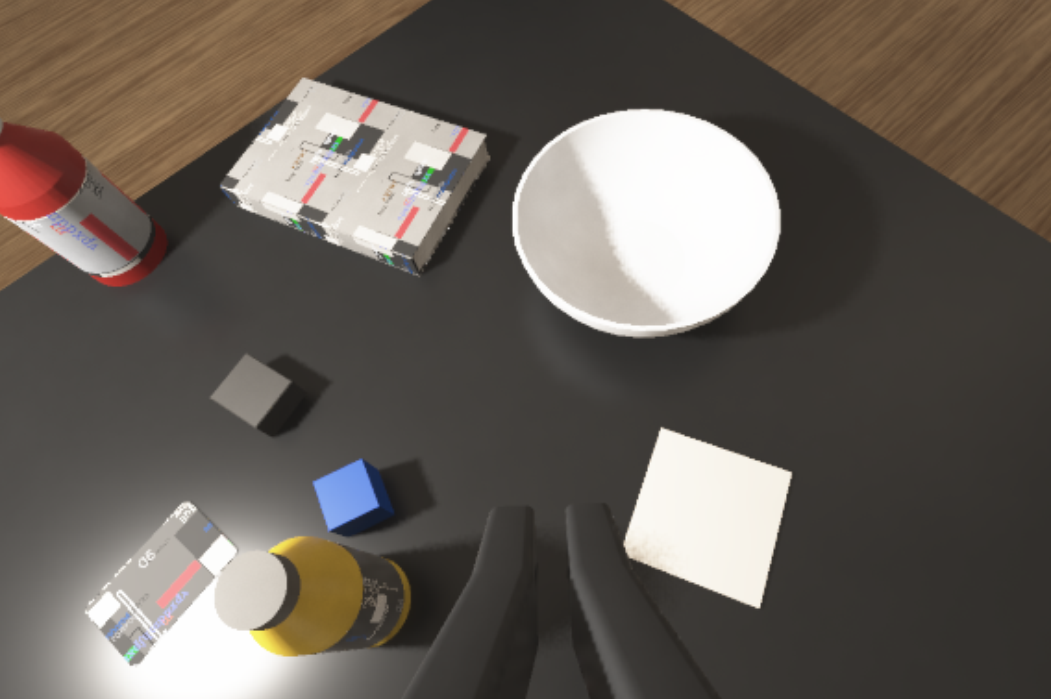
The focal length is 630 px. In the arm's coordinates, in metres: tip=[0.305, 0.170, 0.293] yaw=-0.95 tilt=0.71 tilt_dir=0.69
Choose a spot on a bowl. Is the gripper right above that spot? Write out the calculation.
Bowl: at (646, 222)
Spot straight below the gripper: (578, 593)
Gap right in the picture: about 0.067 m
Gap up in the picture: about 0.255 m
Picture right, in the arm's axes = (cos(yaw), sin(yaw)) = (cos(-0.95), sin(-0.95)) = (0.582, -0.813)
Picture up, in the arm's axes = (-sin(yaw), cos(yaw)) = (0.813, 0.582)
Move = gap right * picture right + gap up * picture up = 0.067 * (0.582, -0.813) + 0.255 * (0.813, 0.582) = (0.246, 0.094) m
New position = tip + move = (0.305, 0.170) + (0.246, 0.094) = (0.551, 0.264) m
Length of the move = sqrt(0.246^2 + 0.094^2) = 0.263 m
Lined up (within 0.02 m)? 0.263 >= 0.02, so no
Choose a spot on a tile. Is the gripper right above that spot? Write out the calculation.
Tile: at (709, 516)
Spot straight below the gripper: (578, 593)
Gap right in the picture: about 0.082 m
Gap up in the picture: about 0.039 m
Picture right, in the arm's axes = (cos(yaw), sin(yaw)) = (cos(-0.95), sin(-0.95)) = (0.582, -0.813)
Picture up, in the arm's axes = (-sin(yaw), cos(yaw)) = (0.813, 0.582)
Move = gap right * picture right + gap up * picture up = 0.082 * (0.582, -0.813) + 0.039 * (0.813, 0.582) = (0.079, -0.044) m
New position = tip + move = (0.305, 0.170) + (0.079, -0.044) = (0.384, 0.126) m
Length of the move = sqrt(0.079^2 + (-0.044)^2) = 0.090 m
Lined up (within 0.02 m)? 0.090 >= 0.02, so no
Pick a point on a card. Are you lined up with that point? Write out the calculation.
Card: at (160, 583)
Spot straight below the gripper: (578, 593)
Gap right in the picture: about -0.263 m
Gap up in the picture: about 0.015 m
Picture right, in the arm's axes = (cos(yaw), sin(yaw)) = (cos(-0.95), sin(-0.95)) = (0.582, -0.813)
Picture up, in the arm's axes = (-sin(yaw), cos(yaw)) = (0.813, 0.582)
Move = gap right * picture right + gap up * picture up = -0.263 * (0.582, -0.813) + 0.015 * (0.813, 0.582) = (-0.141, 0.223) m
New position = tip + move = (0.305, 0.170) + (-0.141, 0.223) = (0.164, 0.393) m
Length of the move = sqrt((-0.141)^2 + 0.223^2) = 0.264 m
Lined up (within 0.02 m)? 0.264 >= 0.02, so no
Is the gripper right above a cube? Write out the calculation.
Cube: at (354, 498)
Spot straight below the gripper: (578, 593)
Gap right in the picture: about -0.131 m
Gap up in the picture: about 0.056 m
Picture right, in the arm's axes = (cos(yaw), sin(yaw)) = (cos(-0.95), sin(-0.95)) = (0.582, -0.813)
Picture up, in the arm's axes = (-sin(yaw), cos(yaw)) = (0.813, 0.582)
Move = gap right * picture right + gap up * picture up = -0.131 * (0.582, -0.813) + 0.056 * (0.813, 0.582) = (-0.031, 0.139) m
New position = tip + move = (0.305, 0.170) + (-0.031, 0.139) = (0.274, 0.309) m
Length of the move = sqrt((-0.031)^2 + 0.139^2) = 0.142 m
Lined up (within 0.02 m)? 0.142 >= 0.02, so no
